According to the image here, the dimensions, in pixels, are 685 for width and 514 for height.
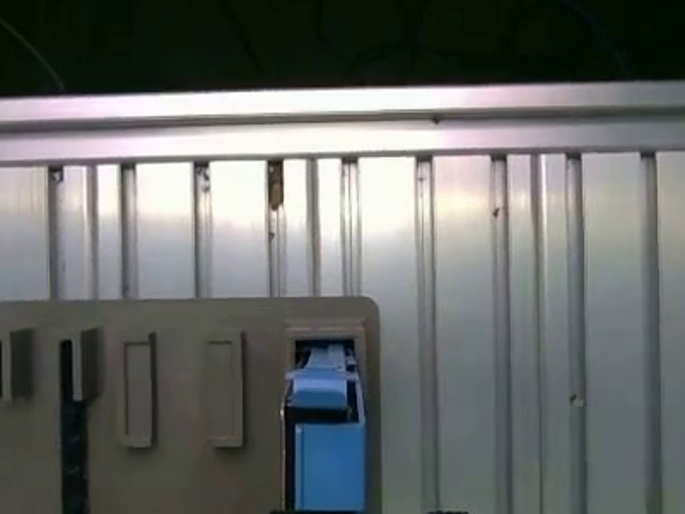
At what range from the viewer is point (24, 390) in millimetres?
342

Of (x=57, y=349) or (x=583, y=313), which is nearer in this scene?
(x=57, y=349)

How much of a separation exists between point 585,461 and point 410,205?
0.166 meters

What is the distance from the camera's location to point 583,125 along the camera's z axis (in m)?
0.366

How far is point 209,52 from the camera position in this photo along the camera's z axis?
119.6 centimetres

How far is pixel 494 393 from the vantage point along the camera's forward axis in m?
0.362

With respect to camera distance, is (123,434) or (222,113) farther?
(222,113)

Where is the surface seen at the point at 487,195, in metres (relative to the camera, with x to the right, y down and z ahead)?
(0.077, -0.033, 0.366)

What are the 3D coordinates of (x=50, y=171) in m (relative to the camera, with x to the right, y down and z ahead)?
(-0.159, -0.047, 0.365)

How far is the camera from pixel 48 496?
0.348 m

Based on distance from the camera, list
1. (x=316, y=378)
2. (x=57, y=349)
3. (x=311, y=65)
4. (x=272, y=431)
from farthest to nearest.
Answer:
(x=311, y=65) > (x=272, y=431) > (x=57, y=349) > (x=316, y=378)

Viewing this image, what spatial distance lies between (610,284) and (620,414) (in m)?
0.070

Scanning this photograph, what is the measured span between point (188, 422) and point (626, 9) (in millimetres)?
1157

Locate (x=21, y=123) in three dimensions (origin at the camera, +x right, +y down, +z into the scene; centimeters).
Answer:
(-17.4, -7.2, 36.2)

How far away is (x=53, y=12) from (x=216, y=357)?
1084 mm

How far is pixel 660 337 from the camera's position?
14.30 inches

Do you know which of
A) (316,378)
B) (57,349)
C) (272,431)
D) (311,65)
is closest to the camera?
(316,378)

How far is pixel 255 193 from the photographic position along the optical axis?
365 millimetres

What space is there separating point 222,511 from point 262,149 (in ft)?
0.632

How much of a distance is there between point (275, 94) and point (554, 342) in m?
0.199

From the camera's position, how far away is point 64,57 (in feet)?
3.929

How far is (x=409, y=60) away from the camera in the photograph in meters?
1.197
